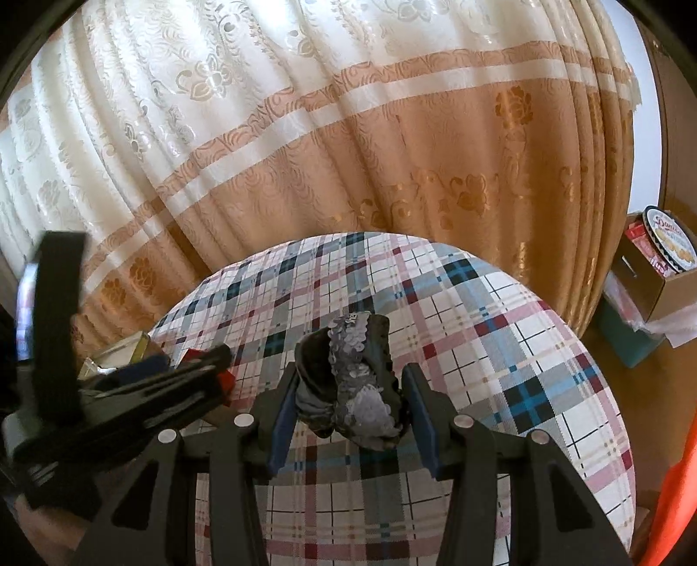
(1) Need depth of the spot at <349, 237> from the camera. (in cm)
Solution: Looks like 29.0 centimeters.
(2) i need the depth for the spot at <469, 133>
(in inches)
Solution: 13.1 inches, roughly.
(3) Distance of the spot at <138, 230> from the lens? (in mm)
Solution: The depth is 430 millimeters.
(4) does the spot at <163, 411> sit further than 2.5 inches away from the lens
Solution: Yes
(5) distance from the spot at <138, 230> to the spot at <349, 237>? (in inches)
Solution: approx 19.1 inches
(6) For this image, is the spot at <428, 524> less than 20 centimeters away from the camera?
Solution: Yes
